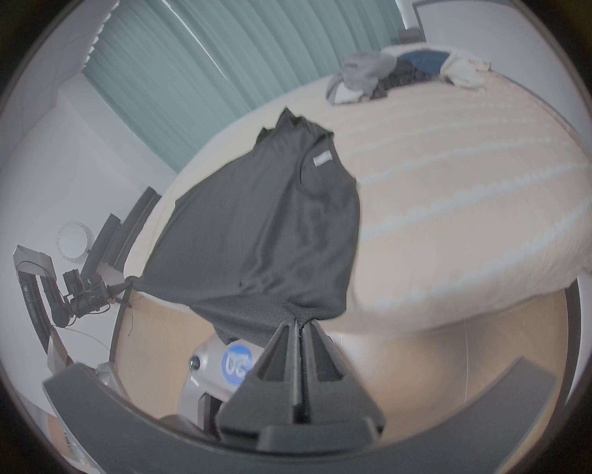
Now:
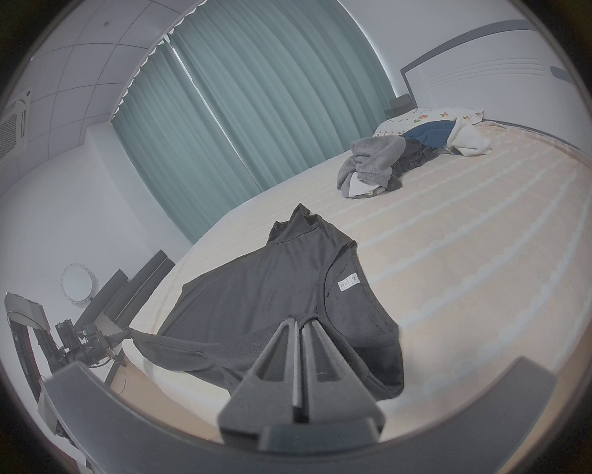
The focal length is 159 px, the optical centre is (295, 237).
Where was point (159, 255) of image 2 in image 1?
[148, 191]
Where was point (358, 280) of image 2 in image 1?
[331, 157]
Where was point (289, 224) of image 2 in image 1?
[275, 128]
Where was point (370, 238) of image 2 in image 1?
[347, 130]
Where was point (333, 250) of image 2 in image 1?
[312, 139]
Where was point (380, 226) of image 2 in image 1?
[358, 122]
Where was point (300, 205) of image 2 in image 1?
[286, 109]
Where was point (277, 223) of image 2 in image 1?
[263, 129]
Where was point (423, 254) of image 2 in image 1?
[391, 140]
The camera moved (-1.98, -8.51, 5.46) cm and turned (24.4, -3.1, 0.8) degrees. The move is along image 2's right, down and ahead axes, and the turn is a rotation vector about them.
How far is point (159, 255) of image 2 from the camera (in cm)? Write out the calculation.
Same point in image 1: (148, 191)
Lens distortion: too large to triangulate
Depth by eye ≈ 185.1 cm
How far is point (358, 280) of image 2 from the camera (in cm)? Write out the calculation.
Same point in image 1: (331, 157)
Lens distortion: too large to triangulate
Depth by eye ≈ 21.7 cm
